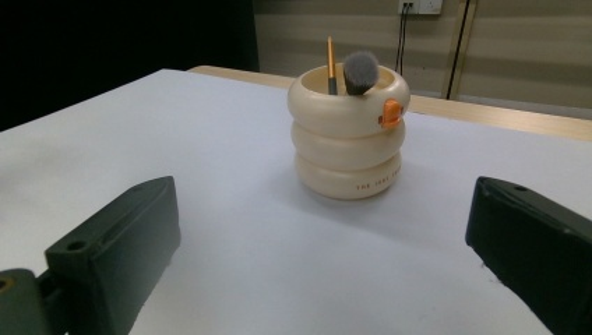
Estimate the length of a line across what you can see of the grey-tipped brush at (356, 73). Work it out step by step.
Physical size ≈ 2.3 cm
Edges: (344, 73), (379, 73)
Apparent size = 379 - 344 = 35 px
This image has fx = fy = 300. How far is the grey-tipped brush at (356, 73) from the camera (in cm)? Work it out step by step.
Distance = focal length · physical size / apparent size = 300 · 2.3 / 35 = 19.7 cm
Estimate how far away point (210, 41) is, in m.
1.247
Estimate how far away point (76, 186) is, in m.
0.335
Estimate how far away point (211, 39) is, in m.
1.250
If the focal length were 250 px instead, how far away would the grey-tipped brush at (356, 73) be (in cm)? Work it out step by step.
Distance = focal length · physical size / apparent size = 250 · 2.3 / 35 = 16.4 cm
